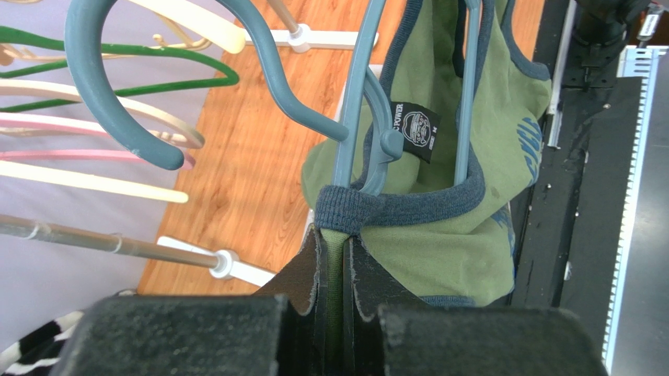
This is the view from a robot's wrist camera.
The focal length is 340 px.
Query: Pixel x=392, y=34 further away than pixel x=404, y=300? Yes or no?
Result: Yes
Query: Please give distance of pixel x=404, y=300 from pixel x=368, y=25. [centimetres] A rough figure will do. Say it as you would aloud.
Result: Eleven centimetres
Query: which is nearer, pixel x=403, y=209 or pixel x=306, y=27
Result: Pixel x=403, y=209
